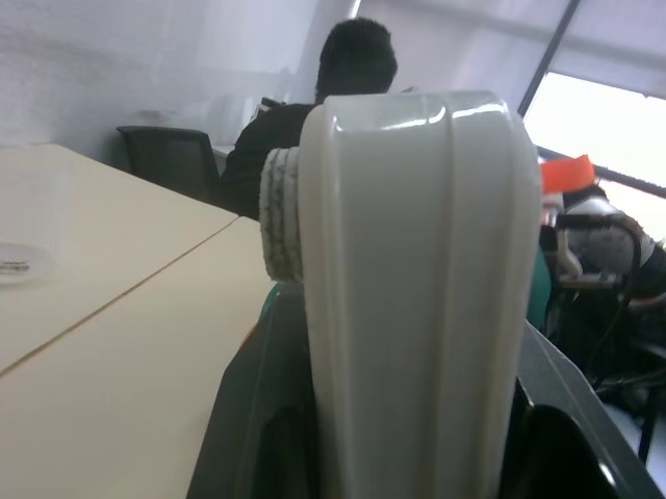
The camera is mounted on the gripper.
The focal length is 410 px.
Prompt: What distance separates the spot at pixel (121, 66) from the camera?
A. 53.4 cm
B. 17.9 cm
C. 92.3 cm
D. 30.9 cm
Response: C.

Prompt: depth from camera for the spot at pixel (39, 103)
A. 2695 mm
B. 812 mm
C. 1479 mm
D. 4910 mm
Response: B.

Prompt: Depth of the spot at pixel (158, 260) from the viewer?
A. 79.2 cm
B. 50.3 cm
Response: B.

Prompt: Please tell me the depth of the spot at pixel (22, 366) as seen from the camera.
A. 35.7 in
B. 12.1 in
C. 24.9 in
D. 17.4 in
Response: B.

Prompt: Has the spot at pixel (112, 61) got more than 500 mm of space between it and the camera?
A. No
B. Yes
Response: B.

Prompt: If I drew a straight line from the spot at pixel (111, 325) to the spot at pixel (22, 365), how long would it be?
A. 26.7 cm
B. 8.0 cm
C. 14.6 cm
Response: B.

